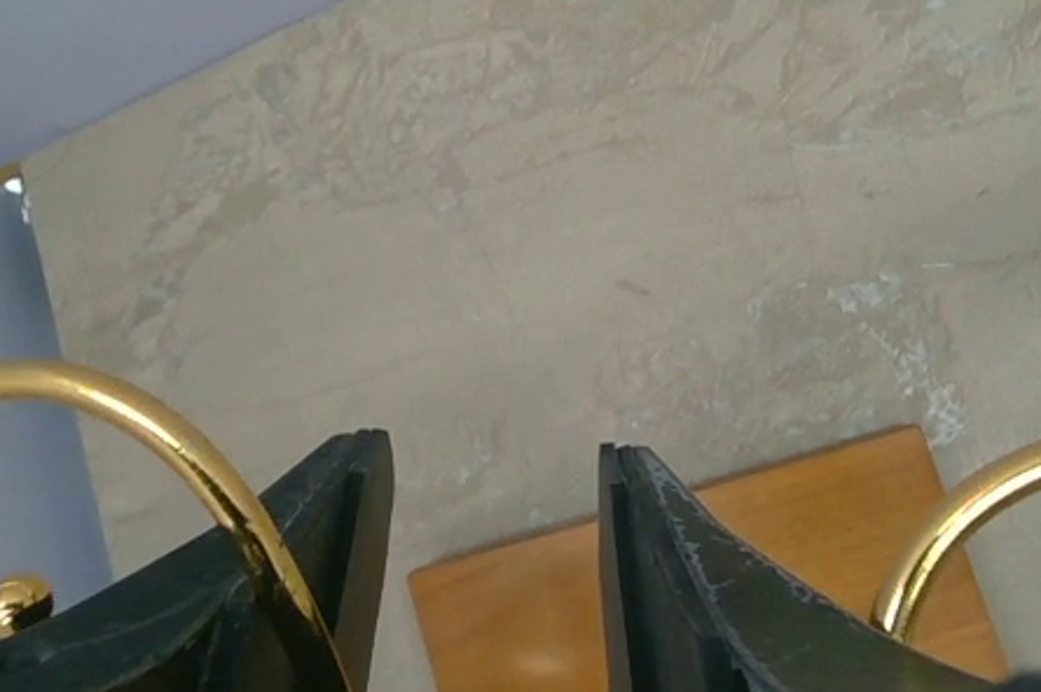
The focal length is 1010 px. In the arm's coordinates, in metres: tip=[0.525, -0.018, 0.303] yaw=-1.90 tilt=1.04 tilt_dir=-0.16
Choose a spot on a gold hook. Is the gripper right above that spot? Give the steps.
Gold hook: at (267, 569)
Where the gripper would land: (700, 436)
Offset right in the picture ≈ -0.001 m
Offset up in the picture ≈ -0.014 m
Picture right, in the arm's axes = (cos(yaw), sin(yaw)) = (cos(-1.90), sin(-1.90)) = (-0.323, -0.946)
Picture up, in the arm's axes = (-sin(yaw), cos(yaw)) = (0.946, -0.323)
Move = offset right × picture right + offset up × picture up = -0.001 × (-0.323, -0.946) + (-0.014) × (0.946, -0.323) = (-0.013, 0.005) m
Goal = tip + move = (0.525, -0.018) + (-0.013, 0.005) = (0.512, -0.013) m
Distance to move = √((-0.013)² + 0.005²) = 0.014 m
Lined up (within 0.02 m)? 0.014 < 0.02, so yes
